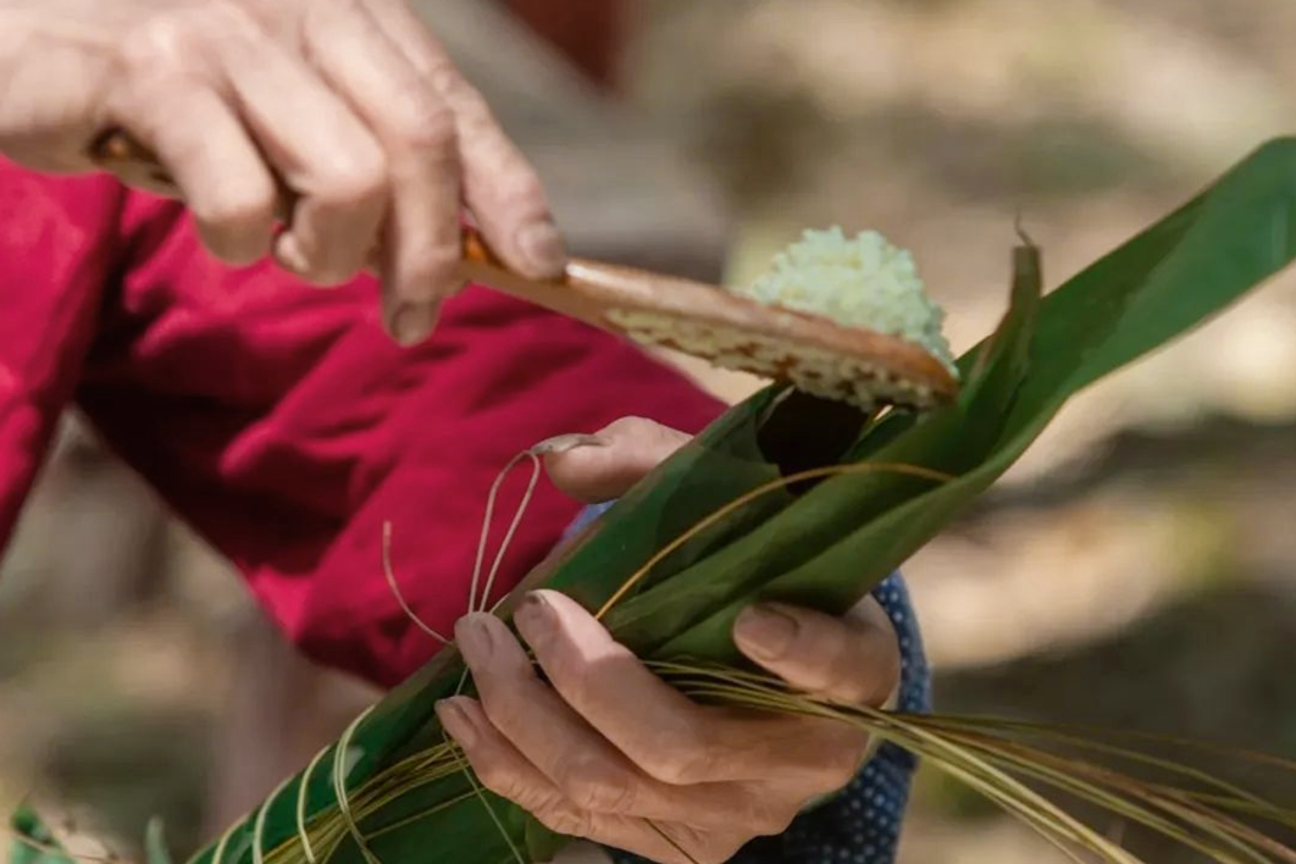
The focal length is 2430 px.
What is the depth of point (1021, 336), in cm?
65.2
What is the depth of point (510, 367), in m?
1.03
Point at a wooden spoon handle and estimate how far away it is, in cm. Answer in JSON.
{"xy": [473, 248], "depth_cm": 64.6}
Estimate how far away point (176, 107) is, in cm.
64.6
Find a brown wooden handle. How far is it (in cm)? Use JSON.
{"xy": [160, 182], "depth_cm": 67.6}
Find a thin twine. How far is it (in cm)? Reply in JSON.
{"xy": [759, 494], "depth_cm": 68.6}
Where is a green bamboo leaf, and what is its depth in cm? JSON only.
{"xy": [853, 493], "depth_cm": 66.5}
